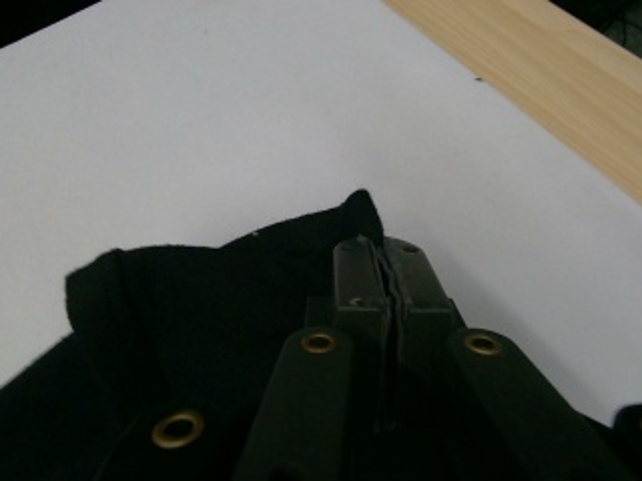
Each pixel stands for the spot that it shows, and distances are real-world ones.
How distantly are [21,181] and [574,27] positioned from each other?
1.073 feet

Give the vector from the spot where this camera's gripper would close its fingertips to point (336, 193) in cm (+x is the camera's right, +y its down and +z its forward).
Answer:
(-0.4, -2.8, 8.8)

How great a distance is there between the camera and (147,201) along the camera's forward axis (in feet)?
0.692

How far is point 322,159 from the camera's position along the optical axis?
21.0 cm

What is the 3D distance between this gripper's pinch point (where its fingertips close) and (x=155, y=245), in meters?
0.104

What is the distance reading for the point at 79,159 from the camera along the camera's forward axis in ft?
0.750

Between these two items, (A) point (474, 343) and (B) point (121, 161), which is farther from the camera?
(B) point (121, 161)

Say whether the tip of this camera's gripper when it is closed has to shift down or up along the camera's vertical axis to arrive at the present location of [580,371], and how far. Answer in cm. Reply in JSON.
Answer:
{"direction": "down", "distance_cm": 4.1}

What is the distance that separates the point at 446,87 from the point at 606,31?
4.112ft

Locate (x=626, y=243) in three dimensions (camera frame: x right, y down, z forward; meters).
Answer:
(0.124, 0.001, 0.173)

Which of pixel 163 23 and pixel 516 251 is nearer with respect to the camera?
pixel 516 251

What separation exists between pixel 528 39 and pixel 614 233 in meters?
0.146

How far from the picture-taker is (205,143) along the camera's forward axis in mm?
223

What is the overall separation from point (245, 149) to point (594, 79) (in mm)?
198

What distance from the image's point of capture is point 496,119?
0.208m

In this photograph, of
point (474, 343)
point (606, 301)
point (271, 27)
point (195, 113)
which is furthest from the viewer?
point (271, 27)

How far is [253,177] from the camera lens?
0.689 feet

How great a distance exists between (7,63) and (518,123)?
11.85 inches

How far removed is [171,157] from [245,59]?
0.074 m

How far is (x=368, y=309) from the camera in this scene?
0.257 ft

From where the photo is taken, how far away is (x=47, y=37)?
27.9 centimetres

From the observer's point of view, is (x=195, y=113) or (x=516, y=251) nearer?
(x=516, y=251)

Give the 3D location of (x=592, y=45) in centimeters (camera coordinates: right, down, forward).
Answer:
(16.1, -11.6, 25.3)

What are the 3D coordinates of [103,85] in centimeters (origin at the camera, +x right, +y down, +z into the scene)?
(-12.5, -8.9, 25.2)

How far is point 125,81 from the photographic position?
25.2cm

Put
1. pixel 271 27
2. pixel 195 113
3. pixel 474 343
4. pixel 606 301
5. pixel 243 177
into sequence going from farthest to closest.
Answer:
1. pixel 271 27
2. pixel 195 113
3. pixel 243 177
4. pixel 606 301
5. pixel 474 343

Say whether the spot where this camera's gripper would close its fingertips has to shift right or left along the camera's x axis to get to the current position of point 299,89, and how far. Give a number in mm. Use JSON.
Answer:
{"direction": "left", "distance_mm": 22}
